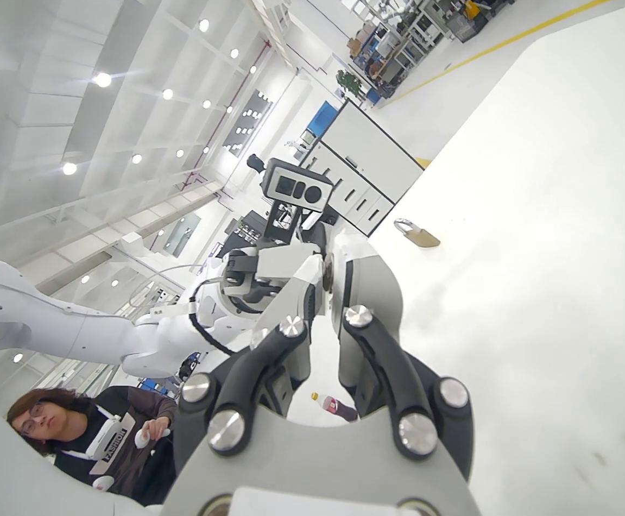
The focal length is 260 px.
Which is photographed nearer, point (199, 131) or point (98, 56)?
point (98, 56)

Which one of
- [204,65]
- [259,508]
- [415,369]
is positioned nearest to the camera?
[259,508]

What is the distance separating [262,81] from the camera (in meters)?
5.564

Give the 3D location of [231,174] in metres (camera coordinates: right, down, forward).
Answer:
(-1.827, -1.927, 5.961)

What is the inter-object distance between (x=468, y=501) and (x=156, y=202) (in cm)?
666.2

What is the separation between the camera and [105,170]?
391.9 cm

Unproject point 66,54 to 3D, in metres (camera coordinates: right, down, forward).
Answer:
(-2.578, -2.127, 2.425)

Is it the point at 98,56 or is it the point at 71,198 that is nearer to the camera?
the point at 98,56

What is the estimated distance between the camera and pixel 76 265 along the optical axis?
3931 millimetres

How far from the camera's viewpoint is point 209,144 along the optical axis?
5.887 meters

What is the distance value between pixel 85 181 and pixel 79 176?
0.548 feet

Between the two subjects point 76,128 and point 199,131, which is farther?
point 199,131

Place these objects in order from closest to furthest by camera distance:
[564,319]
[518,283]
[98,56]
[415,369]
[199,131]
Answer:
1. [415,369]
2. [564,319]
3. [518,283]
4. [98,56]
5. [199,131]

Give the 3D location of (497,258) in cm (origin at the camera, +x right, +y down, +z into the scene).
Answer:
(19.0, 0.1, 25.9)

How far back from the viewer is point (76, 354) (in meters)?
0.403

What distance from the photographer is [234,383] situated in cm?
6.9

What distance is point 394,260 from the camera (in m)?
0.433

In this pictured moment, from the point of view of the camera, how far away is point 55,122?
2781 millimetres

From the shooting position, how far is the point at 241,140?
5869 millimetres

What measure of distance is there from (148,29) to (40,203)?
2.684m

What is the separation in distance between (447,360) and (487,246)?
0.131 m

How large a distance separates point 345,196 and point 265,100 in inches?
198.75

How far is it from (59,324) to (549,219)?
2.134 feet
